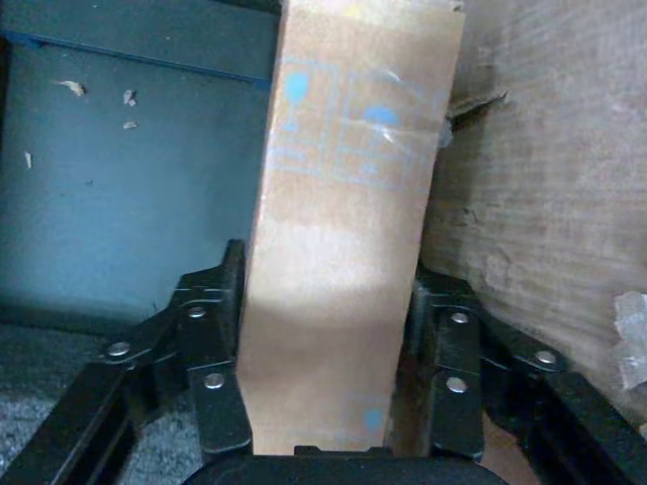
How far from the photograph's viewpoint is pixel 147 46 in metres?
0.243

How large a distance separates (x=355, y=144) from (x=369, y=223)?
2.2cm

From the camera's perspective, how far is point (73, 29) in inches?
9.29

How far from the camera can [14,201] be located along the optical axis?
259 mm

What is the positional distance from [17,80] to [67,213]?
3.26 inches

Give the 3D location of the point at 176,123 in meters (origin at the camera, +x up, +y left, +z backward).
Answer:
(0.072, 0.090, -0.263)

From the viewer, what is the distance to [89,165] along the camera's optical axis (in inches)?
10.25

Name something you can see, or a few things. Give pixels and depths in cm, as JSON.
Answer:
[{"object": "cardboard box", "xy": [340, 232], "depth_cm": 12.6}]

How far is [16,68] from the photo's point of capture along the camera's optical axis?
9.78 inches

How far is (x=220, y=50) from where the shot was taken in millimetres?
249

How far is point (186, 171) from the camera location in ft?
0.881

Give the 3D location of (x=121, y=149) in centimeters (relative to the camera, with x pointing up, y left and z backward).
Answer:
(5.7, 12.3, -26.1)

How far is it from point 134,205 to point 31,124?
0.252 ft

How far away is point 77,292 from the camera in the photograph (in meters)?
0.272

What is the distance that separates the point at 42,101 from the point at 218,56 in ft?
0.361
